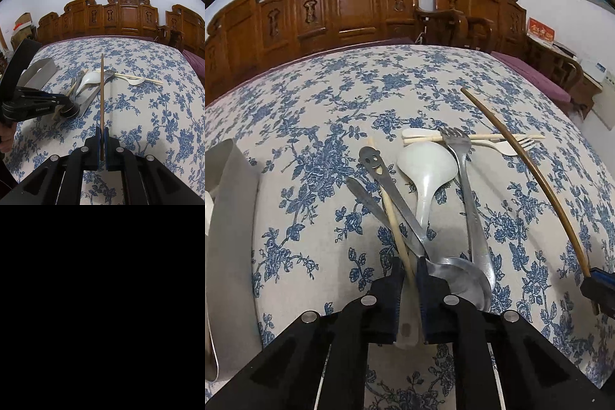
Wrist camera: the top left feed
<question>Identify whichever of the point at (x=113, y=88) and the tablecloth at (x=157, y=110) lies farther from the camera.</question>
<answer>the point at (x=113, y=88)</answer>
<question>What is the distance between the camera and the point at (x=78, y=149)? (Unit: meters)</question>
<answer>0.077 m</answer>
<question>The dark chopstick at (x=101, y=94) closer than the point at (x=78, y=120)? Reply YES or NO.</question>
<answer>YES</answer>
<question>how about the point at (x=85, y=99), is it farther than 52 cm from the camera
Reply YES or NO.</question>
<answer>NO</answer>
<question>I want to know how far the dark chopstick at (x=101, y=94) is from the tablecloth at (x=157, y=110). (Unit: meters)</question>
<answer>0.122 m</answer>
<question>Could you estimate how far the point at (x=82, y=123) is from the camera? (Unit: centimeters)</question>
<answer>18.1 cm</answer>
